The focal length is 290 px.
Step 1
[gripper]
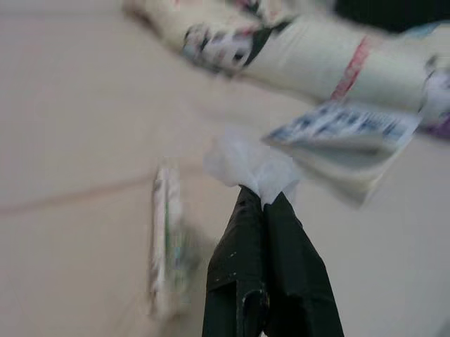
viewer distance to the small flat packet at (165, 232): 233 millimetres
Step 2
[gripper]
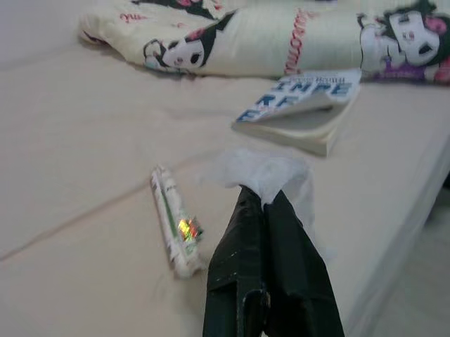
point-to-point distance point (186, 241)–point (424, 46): 508 millimetres
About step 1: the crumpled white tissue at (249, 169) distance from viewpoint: 102 millimetres
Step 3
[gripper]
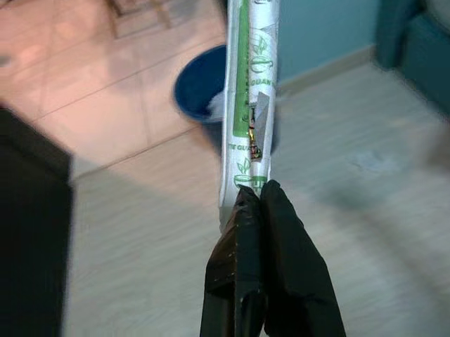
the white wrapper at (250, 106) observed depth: 114 millimetres
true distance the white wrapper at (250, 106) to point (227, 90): 17 millimetres
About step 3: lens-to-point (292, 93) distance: 1022 millimetres
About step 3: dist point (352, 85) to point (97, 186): 968 millimetres
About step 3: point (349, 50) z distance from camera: 979 millimetres
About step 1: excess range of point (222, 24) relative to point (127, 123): 195 millimetres
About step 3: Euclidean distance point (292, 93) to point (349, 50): 234 millimetres
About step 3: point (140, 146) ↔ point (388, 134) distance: 852 millimetres
